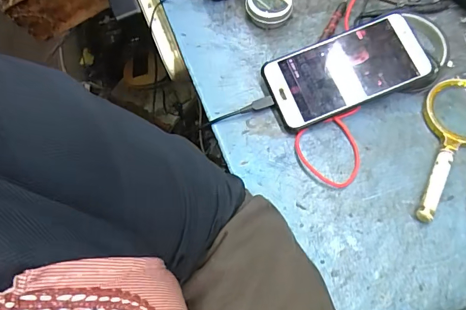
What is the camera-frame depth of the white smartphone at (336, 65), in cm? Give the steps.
Edges: (273, 100), (418, 41)
Physical size across the view ≈ 15.6 cm
Apparent size = √((418 − 273)² + (100 − 41)²) = 157 px
Focal length ≈ 390 px
Depth = focal length × physical size / apparent size = 390 × 15.6 / 157 = 38.8 cm
